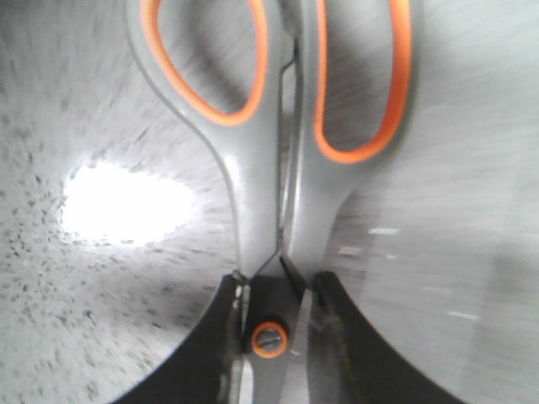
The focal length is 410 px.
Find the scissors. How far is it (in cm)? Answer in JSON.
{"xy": [248, 323], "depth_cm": 9.8}
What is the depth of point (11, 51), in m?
0.141
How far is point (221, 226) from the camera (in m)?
0.153
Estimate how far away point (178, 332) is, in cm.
15.7
